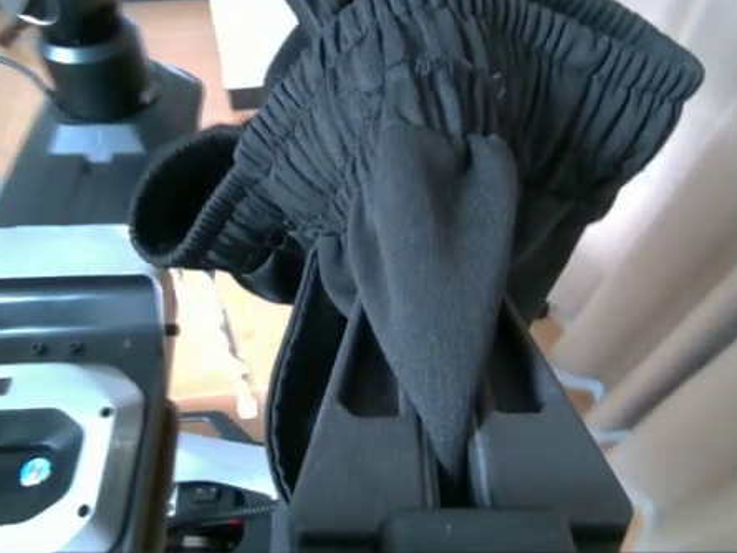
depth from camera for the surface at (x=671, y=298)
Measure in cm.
102.0 centimeters.
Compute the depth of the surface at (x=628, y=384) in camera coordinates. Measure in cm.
114.7 centimeters.
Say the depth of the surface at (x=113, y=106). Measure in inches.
19.4 inches.
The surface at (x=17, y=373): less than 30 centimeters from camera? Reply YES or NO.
NO.
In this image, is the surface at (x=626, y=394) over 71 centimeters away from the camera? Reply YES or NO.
YES.
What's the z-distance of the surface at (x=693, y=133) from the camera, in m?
0.887 meters.
